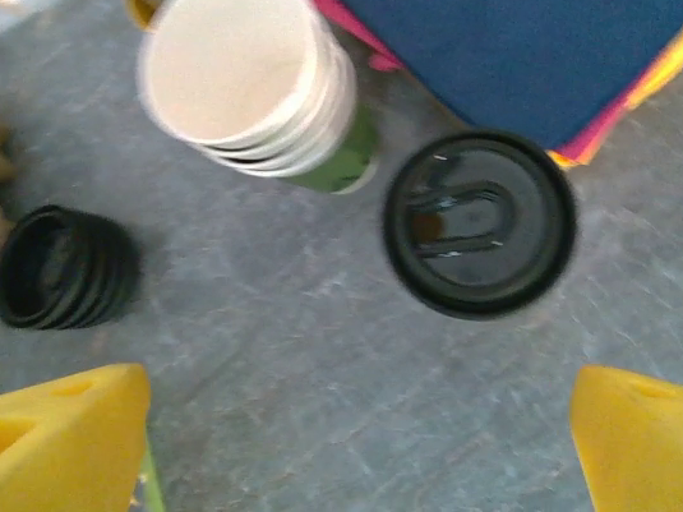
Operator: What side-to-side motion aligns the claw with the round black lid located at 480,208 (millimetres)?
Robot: It's 52 mm right.
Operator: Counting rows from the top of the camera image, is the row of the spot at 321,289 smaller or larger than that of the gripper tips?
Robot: The row number is smaller for the spot at 321,289.
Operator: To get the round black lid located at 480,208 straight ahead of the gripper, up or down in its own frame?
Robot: Go down.
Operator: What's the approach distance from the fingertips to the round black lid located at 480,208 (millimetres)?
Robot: Approximately 126 mm.
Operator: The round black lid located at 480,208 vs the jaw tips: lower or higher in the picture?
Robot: The round black lid located at 480,208 is higher in the picture.
